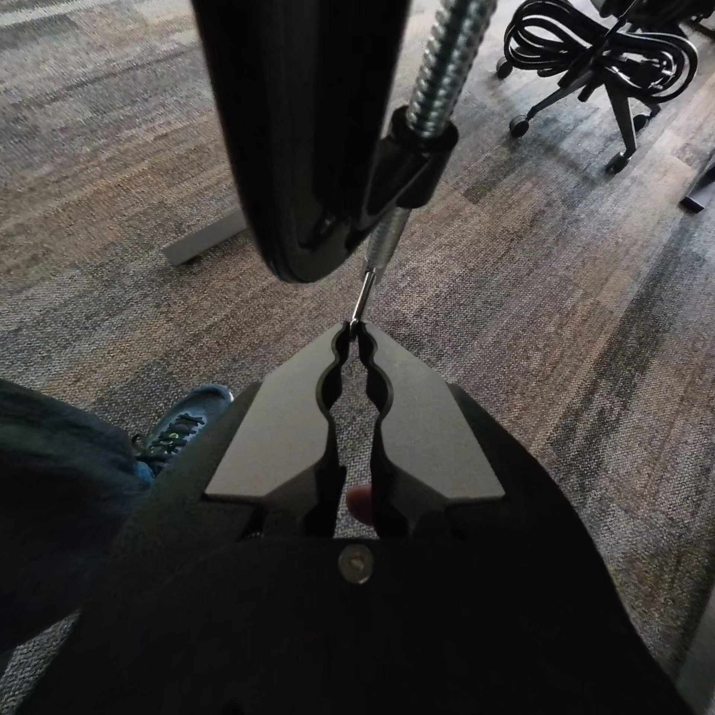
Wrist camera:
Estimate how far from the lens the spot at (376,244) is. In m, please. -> Roughly 0.124 m from the viewpoint.
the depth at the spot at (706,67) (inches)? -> Around 66.8 in.
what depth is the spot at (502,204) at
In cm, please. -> About 100.7 cm from the camera.
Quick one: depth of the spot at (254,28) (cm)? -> I'd estimate 3.5 cm.
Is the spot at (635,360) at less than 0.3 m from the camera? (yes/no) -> no
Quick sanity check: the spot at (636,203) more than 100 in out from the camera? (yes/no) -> no
